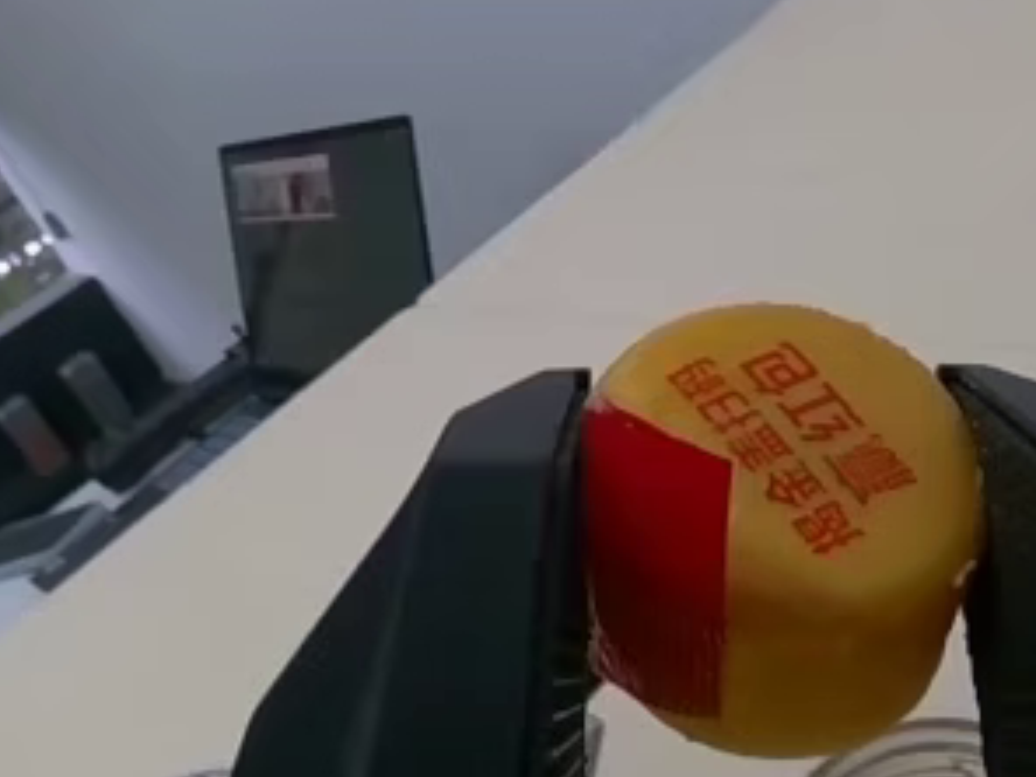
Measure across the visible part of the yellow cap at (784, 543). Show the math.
Actual size ~ 2.9 cm
Edge pixels: (784, 306), (784, 757)
Size in pixels = 757 - 306 = 451 px
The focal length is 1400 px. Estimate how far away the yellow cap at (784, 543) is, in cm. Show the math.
Distance from the camera = focal length * actual size / size in pixels = 1400 * 2.9 / 451 = 9.0 cm
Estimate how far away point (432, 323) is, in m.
0.78
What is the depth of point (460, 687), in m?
0.06
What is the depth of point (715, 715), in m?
0.09
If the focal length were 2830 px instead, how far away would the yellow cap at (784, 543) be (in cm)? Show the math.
Distance from the camera = focal length * actual size / size in pixels = 2830 * 2.9 / 451 = 18.2 cm
